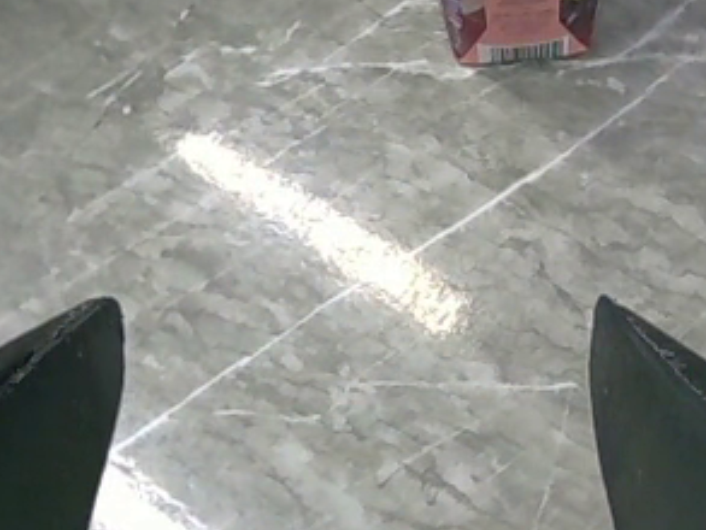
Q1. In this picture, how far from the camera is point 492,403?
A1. 38.9 cm

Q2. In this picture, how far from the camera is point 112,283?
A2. 43.8 cm

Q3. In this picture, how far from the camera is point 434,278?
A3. 40.8 cm

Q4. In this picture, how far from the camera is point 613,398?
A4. 13.1 cm

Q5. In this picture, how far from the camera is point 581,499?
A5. 37.3 cm

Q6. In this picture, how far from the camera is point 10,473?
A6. 11.0 cm

